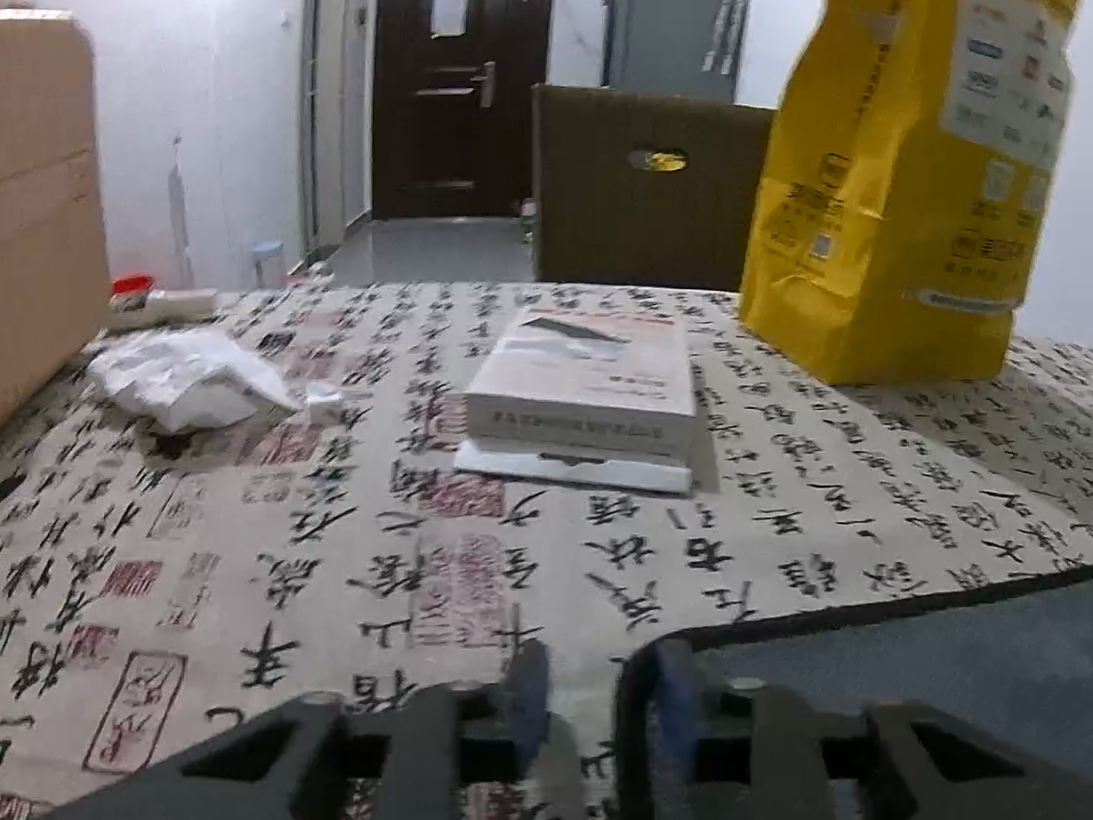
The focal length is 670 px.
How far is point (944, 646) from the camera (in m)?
0.18
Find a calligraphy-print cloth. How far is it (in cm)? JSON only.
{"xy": [112, 592], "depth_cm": 17.6}
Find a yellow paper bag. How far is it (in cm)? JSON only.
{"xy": [912, 151], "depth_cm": 28.4}
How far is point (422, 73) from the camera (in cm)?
351.6
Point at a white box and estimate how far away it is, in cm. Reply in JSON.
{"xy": [576, 380], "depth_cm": 28.2}
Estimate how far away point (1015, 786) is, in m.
0.06
